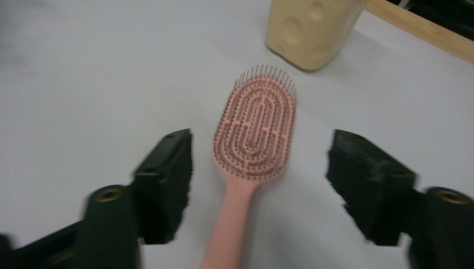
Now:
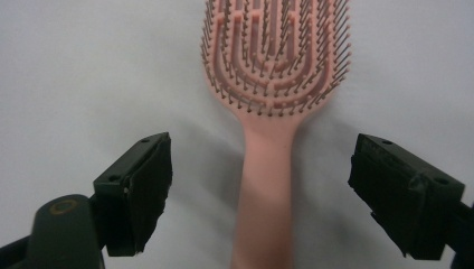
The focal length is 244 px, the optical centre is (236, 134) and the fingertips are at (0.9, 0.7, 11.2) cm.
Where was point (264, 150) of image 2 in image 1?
[236, 195]
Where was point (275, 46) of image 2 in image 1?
[253, 143]
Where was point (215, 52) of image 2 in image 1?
[220, 139]
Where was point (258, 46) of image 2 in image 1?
[244, 141]
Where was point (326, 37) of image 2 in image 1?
[283, 145]
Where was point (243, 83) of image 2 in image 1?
[231, 158]
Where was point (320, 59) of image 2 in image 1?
[276, 155]
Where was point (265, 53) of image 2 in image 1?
[247, 145]
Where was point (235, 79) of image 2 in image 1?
[228, 155]
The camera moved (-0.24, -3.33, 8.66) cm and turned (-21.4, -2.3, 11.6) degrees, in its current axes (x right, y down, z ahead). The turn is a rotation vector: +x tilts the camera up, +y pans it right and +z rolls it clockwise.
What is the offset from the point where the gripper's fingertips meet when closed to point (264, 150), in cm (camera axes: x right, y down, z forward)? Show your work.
In image 1: (236, 195)
Lens distortion: small
With the camera's turn undone = (236, 195) rotated by (21.4, 2.3, -11.6) degrees = (249, 101)
Shift in y = 101 - 150 = -49 px
Pixels from centre = 101 - 134 = -33 px
Depth = (focal length * move down - pixels from centre * move ahead) / shift = (244 * (-3.33) - (-33) * 8.66) / (-49) = (-812.52 - (-285.78)) / (-49) = -526.74 / (-49) = 10.7 cm
Right of the camera = (x - centre x) * depth / focal length = (264 - 236) * 10.7 / 244 = 1.2 cm
Down from the camera = (y - centre y) * depth / focal length = (150 - 134) * 10.7 / 244 = 0.7 cm
Offset = (right, down, depth) - fingertips = (1.2, 0.7, 10.7) - (0.9, 0.7, 11.2) = (0.3, 0.0, -0.5) cm
Between the fingers? yes
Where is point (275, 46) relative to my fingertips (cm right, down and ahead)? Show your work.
In image 1: (253, 143)
Lens distortion: small
With the camera's turn undone = (253, 143) rotated by (21.4, 2.3, -11.6) degrees = (256, 44)
Shift in x = 256 - 275 = -19 px
Pixels from centre = 256 - 236 = 20 px
Depth = (focal length * move right - pixels from centre * move ahead) / shift = (244 * (-0.24) - 20 * 8.66) / (-19) = (-58.56 - 173.2) / (-19) = -231.76 / (-19) = 12.2 cm
Right of the camera = (x - centre x) * depth / focal length = (275 - 236) * 12.2 / 244 = 1.9 cm
Down from the camera = (y - centre y) * depth / focal length = (46 - 134) * 12.2 / 244 = -4.4 cm
Offset = (right, down, depth) - fingertips = (1.9, -4.4, 12.2) - (0.9, 0.7, 11.2) = (1.0, -5.1, 1.0) cm
Between the fingers? no
